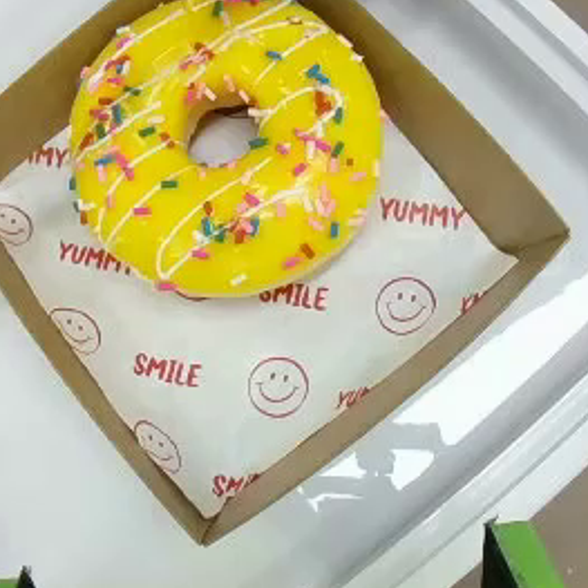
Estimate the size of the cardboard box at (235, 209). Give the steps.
Actual size ≈ 14.9 cm
Edges: (81, 25), (399, 406)
Size in pixels = √((399 − 81)² + (406 − 25)²) = 496 px
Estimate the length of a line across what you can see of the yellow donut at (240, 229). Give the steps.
Actual size ≈ 8.7 cm
Edges: (72, 149), (381, 133)
Size in pixels = √((381 − 72)² + (149 − 133)²) = 309 px
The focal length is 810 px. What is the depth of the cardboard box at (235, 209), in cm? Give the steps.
Distance = focal length × actual size / size in pixels = 810 × 14.9 / 496 = 24.3 cm
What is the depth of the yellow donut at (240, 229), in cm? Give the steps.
Distance = focal length × actual size / size in pixels = 810 × 8.7 / 309 = 22.8 cm
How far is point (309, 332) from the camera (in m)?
0.242
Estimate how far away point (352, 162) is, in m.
0.215
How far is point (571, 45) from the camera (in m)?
0.217
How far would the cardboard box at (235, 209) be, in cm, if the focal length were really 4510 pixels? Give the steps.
Distance = focal length × actual size / size in pixels = 4510 × 14.9 / 496 = 135.5 cm
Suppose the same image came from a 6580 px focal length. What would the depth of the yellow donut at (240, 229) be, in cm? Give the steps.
Distance = focal length × actual size / size in pixels = 6580 × 8.7 / 309 = 185.3 cm
